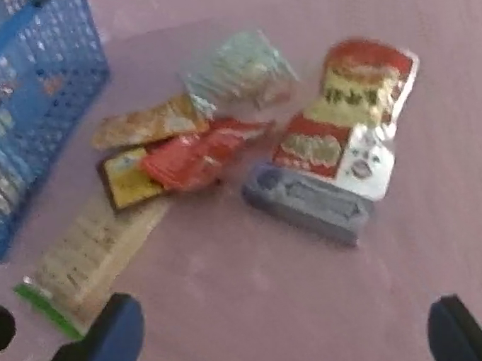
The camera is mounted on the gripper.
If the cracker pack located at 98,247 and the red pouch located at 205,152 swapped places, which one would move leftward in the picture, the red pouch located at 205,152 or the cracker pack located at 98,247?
the red pouch
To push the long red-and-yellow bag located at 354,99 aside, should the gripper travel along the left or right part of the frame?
right
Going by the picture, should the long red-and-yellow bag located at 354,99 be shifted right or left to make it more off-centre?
right
